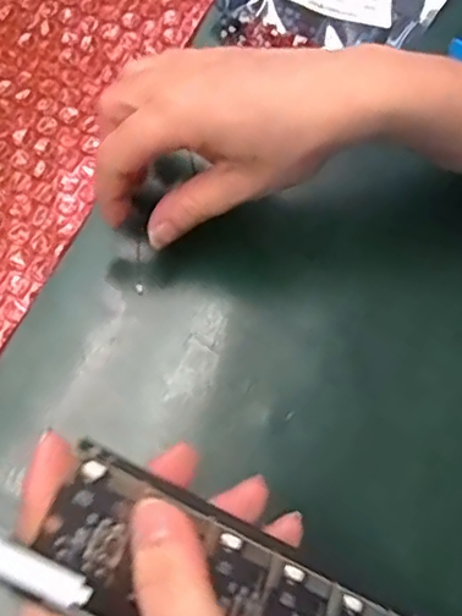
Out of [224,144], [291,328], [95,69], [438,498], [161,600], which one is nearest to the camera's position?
[161,600]

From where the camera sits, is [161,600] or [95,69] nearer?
[161,600]

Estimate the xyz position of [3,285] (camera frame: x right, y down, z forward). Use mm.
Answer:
(-94, -10, 280)

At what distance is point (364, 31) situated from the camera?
0.339m

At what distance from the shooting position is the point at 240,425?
0.893 ft

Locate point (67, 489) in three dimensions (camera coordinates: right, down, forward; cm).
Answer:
(-4.1, 4.5, 17.8)

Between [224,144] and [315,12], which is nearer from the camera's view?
[224,144]

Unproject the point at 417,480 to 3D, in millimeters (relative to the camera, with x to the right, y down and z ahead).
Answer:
(68, 63, 264)

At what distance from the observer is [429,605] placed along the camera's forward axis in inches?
9.97

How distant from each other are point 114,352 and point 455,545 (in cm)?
14.4

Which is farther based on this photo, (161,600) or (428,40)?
(428,40)

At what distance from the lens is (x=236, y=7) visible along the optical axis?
1.075 ft

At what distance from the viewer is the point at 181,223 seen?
261 mm

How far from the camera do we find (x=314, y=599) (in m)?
0.207

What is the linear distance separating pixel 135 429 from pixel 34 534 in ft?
0.325

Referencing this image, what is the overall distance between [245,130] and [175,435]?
0.390ft

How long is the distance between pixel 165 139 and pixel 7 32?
0.493ft

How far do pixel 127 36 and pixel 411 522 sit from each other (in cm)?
24.8

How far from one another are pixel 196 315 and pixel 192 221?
4.3 centimetres

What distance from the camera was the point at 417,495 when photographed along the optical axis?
0.262 metres

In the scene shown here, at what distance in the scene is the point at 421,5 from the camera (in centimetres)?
34.3

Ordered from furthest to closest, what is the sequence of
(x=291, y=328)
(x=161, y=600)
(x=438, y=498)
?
1. (x=291, y=328)
2. (x=438, y=498)
3. (x=161, y=600)

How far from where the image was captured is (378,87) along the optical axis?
0.774 ft
